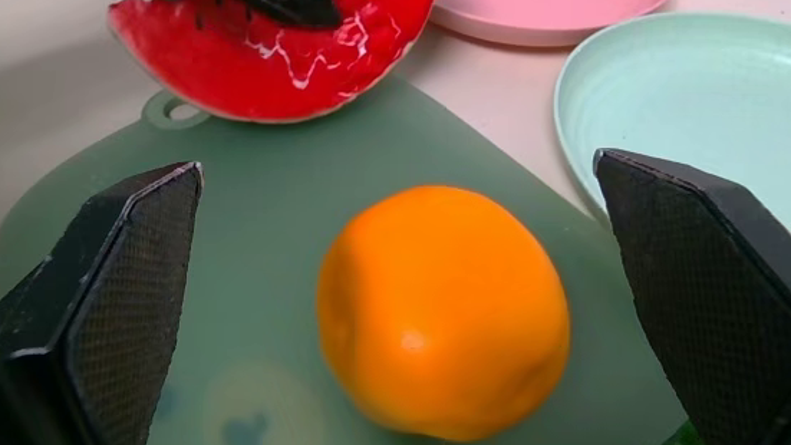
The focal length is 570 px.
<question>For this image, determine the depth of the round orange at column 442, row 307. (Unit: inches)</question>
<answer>5.8</answer>
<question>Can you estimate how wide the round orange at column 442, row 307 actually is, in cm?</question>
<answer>6.9</answer>
